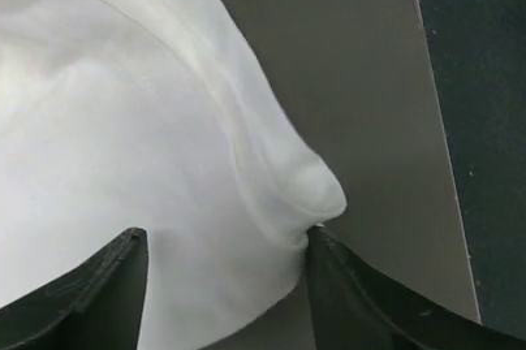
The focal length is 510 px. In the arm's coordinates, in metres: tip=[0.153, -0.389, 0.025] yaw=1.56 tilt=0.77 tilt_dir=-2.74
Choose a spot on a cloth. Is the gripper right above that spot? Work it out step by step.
Cloth: at (30, 83)
Where the gripper would land: (230, 236)
Error right in the picture ≈ -0.070 m
Error up in the picture ≈ 0.045 m
Picture right, in the arm's axes = (cos(yaw), sin(yaw)) = (cos(1.56), sin(1.56)) = (0.011, 1.000)
Picture up, in the arm's axes = (-sin(yaw), cos(yaw)) = (-1.000, 0.011)
Move = error right × picture right + error up × picture up = -0.070 × (0.011, 1.000) + 0.045 × (-1.000, 0.011) = (-0.046, -0.070) m
Target = tip + move = (0.153, -0.389) + (-0.046, -0.070) = (0.107, -0.459) m
Distance to move = √((-0.046)² + (-0.070)²) = 0.084 m
Lined up (within 0.02 m)? 0.084 ≥ 0.02, so no
